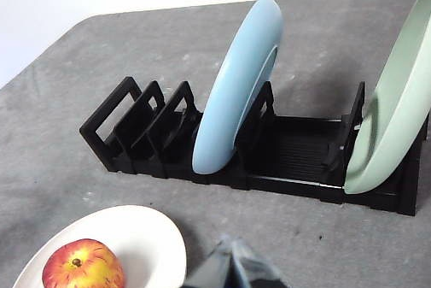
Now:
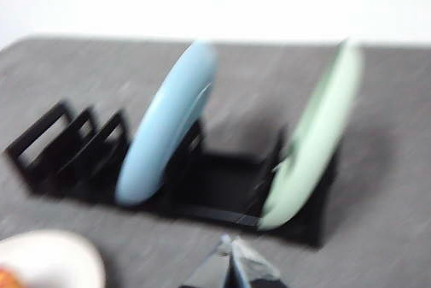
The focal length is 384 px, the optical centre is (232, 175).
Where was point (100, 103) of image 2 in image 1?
[163, 77]
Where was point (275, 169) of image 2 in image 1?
[356, 130]
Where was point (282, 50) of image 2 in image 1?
[352, 0]
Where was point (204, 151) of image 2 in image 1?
[274, 116]
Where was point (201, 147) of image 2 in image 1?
[271, 112]
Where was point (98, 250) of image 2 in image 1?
[176, 222]
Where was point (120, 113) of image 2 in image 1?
[184, 85]
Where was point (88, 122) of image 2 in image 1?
[154, 97]
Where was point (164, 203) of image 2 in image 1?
[238, 172]
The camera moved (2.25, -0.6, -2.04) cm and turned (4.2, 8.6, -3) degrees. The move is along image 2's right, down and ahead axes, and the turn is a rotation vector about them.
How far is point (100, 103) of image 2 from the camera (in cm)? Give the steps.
In image 1: (163, 77)
Lens distortion: small
Without the rotation = (163, 77) rotated by (-4.2, -8.6, 3) degrees = (108, 98)
Shift in x = 108 - 100 = 8 px, too small to triangulate
Depth ~ 69.8 cm
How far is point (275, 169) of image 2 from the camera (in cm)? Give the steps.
In image 1: (356, 130)
Lens distortion: small
Without the rotation = (356, 130) rotated by (-4.2, -8.6, 3) degrees = (296, 164)
Shift in x = 296 - 275 = 21 px
Pixels from centre = 296 - 232 = 64 px
Depth = (focal length * move right - pixels from centre * move ahead) / shift = (384 * 2.25 - 64 * (-2.04)) / 21 = (864 - (-130.56)) / 21 = 994.56 / 21 = 47.4 cm
